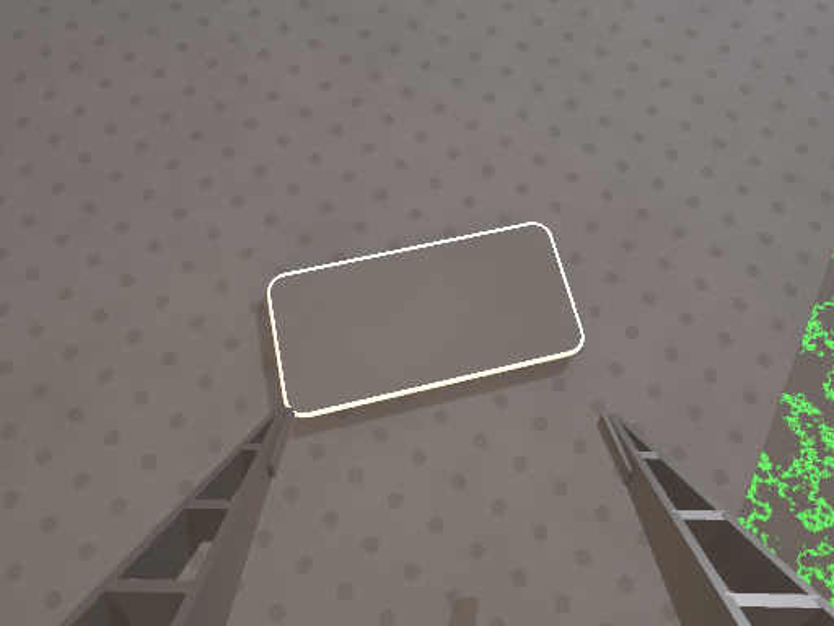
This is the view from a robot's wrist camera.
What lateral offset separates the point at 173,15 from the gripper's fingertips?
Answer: Left 15.9 centimetres
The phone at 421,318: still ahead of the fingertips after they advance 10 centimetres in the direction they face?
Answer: No
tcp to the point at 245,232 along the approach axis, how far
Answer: 9.8 centimetres
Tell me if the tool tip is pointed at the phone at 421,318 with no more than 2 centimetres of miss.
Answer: Yes
